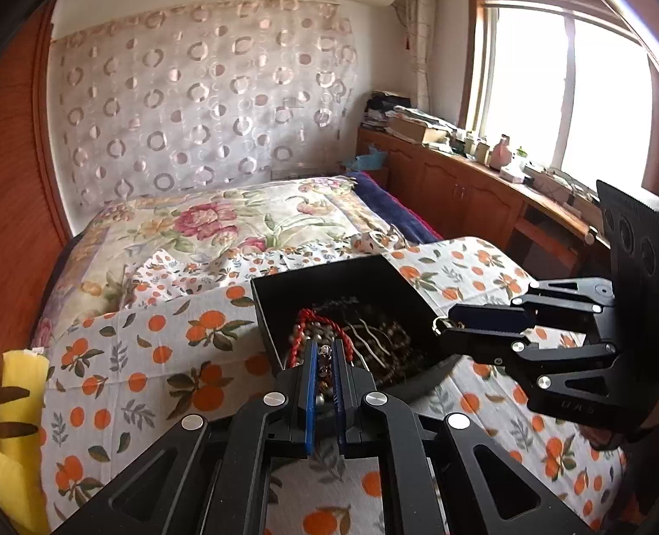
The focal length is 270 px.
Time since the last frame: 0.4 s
Nearer to camera: the floral quilt near <222, 229>, or point <355, 159>? -> The floral quilt near <222, 229>, I think.
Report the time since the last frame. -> 0.4 s
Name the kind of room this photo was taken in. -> A bedroom
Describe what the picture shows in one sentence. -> Black gripper jaws reach toward an open black box of beaded jewellery on a bed with orange-patterned and floral covers, with wooden cabinets and a bright window behind.
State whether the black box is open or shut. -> The black box is open.
